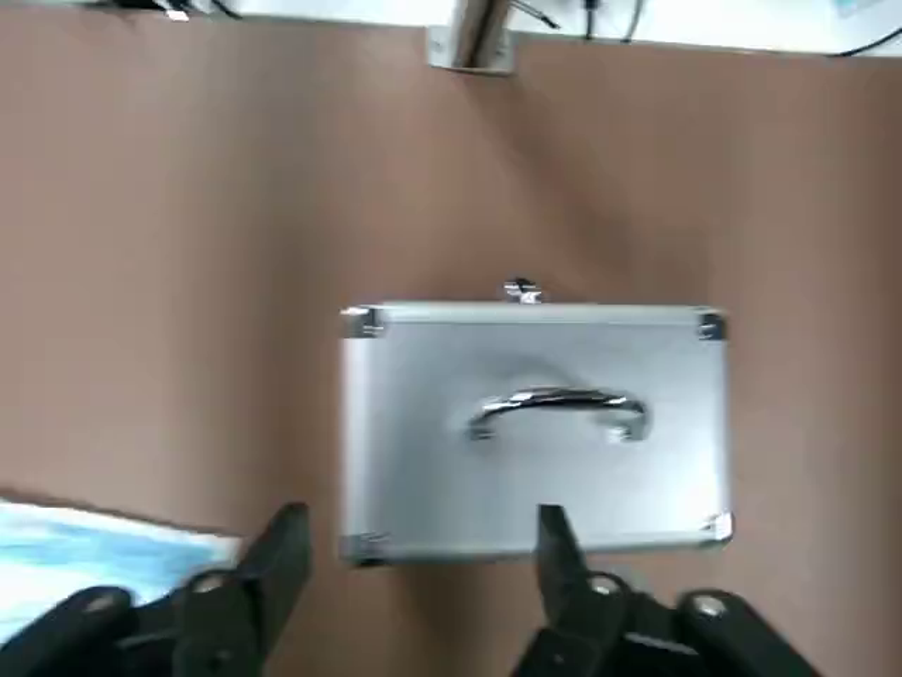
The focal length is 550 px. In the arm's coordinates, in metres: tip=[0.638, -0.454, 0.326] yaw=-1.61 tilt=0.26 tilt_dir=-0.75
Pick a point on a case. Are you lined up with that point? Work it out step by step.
Case: at (409, 425)
Spot straight below the gripper: (396, 451)
Error right in the image ≈ 0.008 m
Error up in the image ≈ 0.015 m
Image right, in the arm's axes = (cos(yaw), sin(yaw)) = (cos(-1.61), sin(-1.61)) = (-0.039, -0.999)
Image up, in the arm's axes = (-sin(yaw), cos(yaw)) = (0.999, -0.039)
Move = error right * image right + error up * image up = 0.008 * (-0.039, -0.999) + 0.015 * (0.999, -0.039) = (0.015, -0.009) m
Target = tip + move = (0.638, -0.454) + (0.015, -0.009) = (0.653, -0.463) m
Distance to move = sqrt(0.015^2 + (-0.009)^2) = 0.017 m
Lined up (within 0.02 m)? 0.017 < 0.02, so yes
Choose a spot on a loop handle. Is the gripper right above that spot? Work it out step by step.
Loop handle: at (558, 398)
Spot straight below the gripper: (396, 451)
Error right in the image ≈ 0.097 m
Error up in the image ≈ 0.031 m
Image right, in the arm's axes = (cos(yaw), sin(yaw)) = (cos(-1.61), sin(-1.61)) = (-0.039, -0.999)
Image up, in the arm's axes = (-sin(yaw), cos(yaw)) = (0.999, -0.039)
Move = error right * image right + error up * image up = 0.097 * (-0.039, -0.999) + 0.031 * (0.999, -0.039) = (0.027, -0.098) m
Target = tip + move = (0.638, -0.454) + (0.027, -0.098) = (0.665, -0.552) m
Distance to move = sqrt(0.027^2 + (-0.098)^2) = 0.102 m
Lined up (within 0.02 m)? 0.102 >= 0.02, so no
